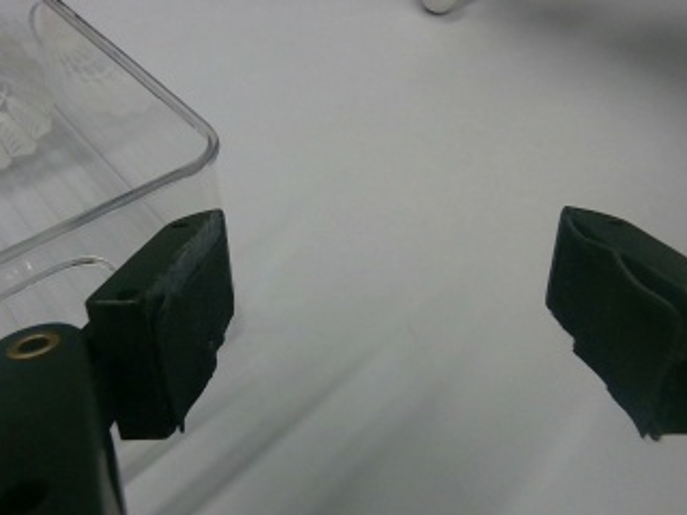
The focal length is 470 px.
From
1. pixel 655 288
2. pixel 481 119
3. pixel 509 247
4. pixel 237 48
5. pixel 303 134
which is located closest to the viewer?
pixel 655 288

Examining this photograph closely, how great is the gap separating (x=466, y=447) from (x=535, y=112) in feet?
0.662

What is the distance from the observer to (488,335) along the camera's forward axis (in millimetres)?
174

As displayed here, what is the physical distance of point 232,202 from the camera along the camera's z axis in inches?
8.05

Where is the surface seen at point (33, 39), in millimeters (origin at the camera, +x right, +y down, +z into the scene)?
(-176, -124, 269)

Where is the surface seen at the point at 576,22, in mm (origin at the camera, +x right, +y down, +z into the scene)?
(179, -180, 349)

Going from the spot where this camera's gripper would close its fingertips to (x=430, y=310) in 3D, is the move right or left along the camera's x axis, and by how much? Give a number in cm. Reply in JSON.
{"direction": "right", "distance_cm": 2.5}

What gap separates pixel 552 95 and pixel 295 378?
0.236 m

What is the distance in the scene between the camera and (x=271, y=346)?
0.539ft

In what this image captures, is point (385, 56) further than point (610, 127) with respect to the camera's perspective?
Yes

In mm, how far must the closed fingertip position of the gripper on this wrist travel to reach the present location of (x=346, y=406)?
71

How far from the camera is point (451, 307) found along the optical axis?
0.180 meters

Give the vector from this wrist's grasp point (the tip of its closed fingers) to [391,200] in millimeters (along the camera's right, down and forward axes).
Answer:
(14, -22, 106)

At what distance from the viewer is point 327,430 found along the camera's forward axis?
5.85 inches

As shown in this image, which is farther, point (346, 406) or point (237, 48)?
point (237, 48)

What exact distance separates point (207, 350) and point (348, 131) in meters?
0.176

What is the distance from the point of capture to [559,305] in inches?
3.76

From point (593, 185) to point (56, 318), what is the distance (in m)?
0.243

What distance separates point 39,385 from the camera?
62 millimetres

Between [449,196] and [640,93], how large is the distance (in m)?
0.177

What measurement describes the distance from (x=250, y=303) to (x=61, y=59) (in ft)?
0.640

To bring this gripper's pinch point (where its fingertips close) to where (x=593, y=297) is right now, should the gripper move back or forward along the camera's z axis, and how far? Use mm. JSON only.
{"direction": "back", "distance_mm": 23}

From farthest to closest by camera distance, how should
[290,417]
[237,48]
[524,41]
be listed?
[524,41]
[237,48]
[290,417]

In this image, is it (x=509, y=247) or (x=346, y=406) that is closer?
(x=346, y=406)

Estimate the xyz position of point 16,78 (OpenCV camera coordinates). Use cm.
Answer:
(-14.7, -8.1, 21.3)

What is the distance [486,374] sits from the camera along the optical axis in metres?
0.164

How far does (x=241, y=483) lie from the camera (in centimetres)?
13.7
